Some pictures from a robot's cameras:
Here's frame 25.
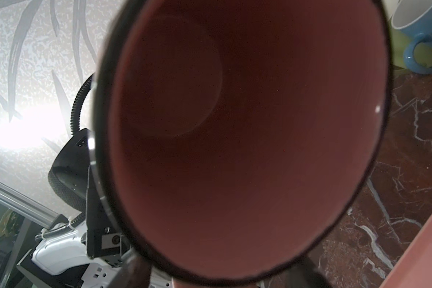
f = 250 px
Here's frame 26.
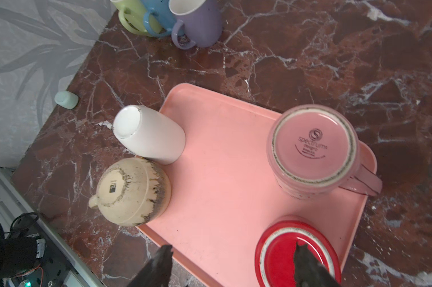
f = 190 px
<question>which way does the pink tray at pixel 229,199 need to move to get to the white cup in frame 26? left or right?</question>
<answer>left</answer>
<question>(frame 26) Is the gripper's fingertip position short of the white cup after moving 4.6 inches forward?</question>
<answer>Yes.</answer>
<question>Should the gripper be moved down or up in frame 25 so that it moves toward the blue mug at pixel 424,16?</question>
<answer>up</answer>
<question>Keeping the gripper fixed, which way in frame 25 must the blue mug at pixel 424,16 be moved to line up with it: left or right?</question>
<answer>left</answer>
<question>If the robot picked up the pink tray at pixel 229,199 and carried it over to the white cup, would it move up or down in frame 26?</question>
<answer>up</answer>
